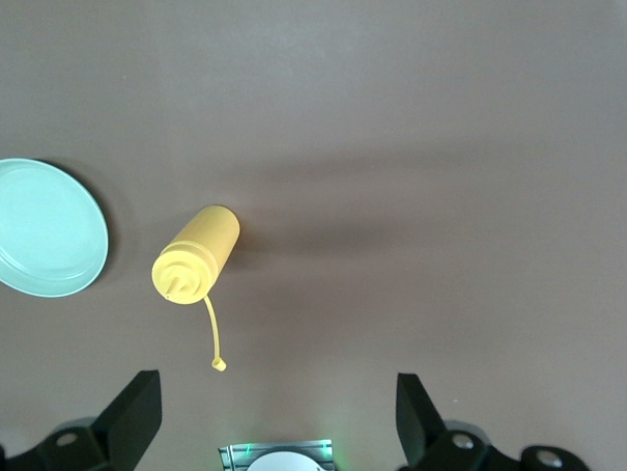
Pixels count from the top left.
From this vantage point, how far off is pixel column 50, row 279? A rough figure will do.
Answer:
approx. 0.58 m
Q: distance between pixel column 101, row 126 and pixel column 43, row 31? A rough figure will do.
Answer:
approx. 0.12 m
Identify the one closer to the camera: pixel column 508, row 324 or pixel column 43, row 31.
Answer:
pixel column 43, row 31
Estimate how far from the lens pixel column 406, row 44 is. A rough figure will do.
Answer:
approx. 0.48 m
